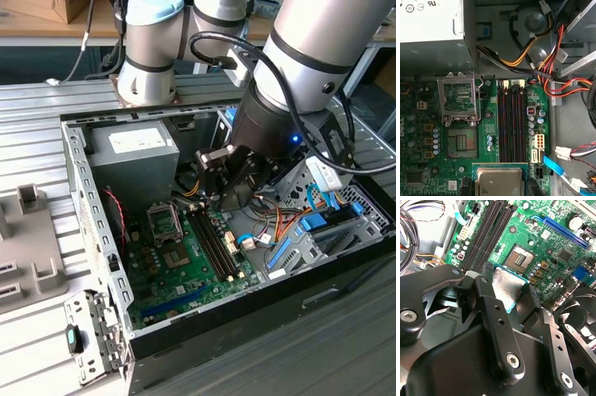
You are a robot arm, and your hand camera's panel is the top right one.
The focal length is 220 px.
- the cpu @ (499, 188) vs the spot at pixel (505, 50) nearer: cpu @ (499, 188)
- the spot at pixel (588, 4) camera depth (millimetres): 212
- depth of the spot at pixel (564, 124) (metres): 0.317
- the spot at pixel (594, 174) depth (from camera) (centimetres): 28.0
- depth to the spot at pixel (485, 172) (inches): 5.8
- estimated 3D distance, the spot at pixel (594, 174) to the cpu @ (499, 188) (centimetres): 18.2
